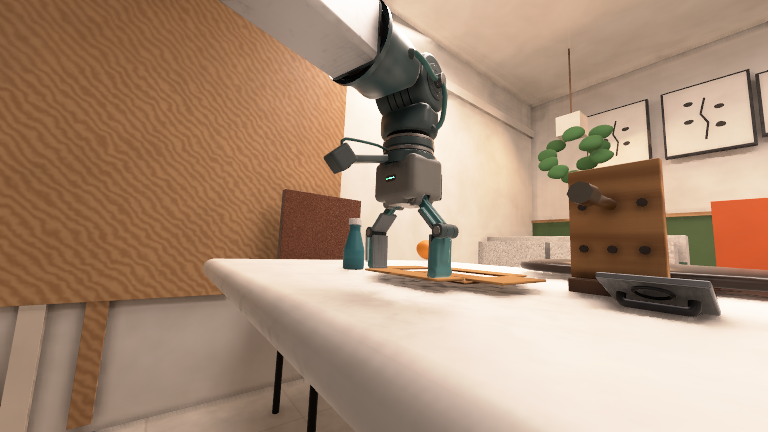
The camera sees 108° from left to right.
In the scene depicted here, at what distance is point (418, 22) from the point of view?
98.70 inches

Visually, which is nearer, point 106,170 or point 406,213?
point 106,170

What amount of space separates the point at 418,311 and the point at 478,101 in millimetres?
3251

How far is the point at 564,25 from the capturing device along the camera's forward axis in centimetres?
247.2

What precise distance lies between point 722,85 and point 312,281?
152.08 inches

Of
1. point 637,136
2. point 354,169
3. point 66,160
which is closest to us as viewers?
point 66,160

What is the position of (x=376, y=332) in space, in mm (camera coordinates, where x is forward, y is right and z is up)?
(190, -5, -79)

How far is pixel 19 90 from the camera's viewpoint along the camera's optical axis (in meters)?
1.097

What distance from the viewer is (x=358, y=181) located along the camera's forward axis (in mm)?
2086

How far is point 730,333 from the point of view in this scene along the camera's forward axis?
0.744ft

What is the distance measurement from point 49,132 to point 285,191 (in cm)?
93.2

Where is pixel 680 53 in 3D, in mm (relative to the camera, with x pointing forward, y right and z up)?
(2743, 2910, 1595)

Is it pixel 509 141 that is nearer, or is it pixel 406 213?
pixel 406 213

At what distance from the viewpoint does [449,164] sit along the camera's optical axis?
8.993 feet

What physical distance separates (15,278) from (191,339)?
2.216 ft

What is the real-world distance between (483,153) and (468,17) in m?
1.290

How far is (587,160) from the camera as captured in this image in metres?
2.607

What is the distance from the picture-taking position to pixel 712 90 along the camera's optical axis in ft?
8.139

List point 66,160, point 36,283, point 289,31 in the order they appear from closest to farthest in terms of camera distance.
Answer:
point 289,31 → point 36,283 → point 66,160

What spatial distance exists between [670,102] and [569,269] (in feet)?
10.873

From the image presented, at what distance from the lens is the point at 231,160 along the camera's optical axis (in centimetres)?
153.4

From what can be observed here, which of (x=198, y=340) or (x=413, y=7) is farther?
(x=413, y=7)

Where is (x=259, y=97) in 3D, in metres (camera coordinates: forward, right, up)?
(1.646, -0.733, 0.698)
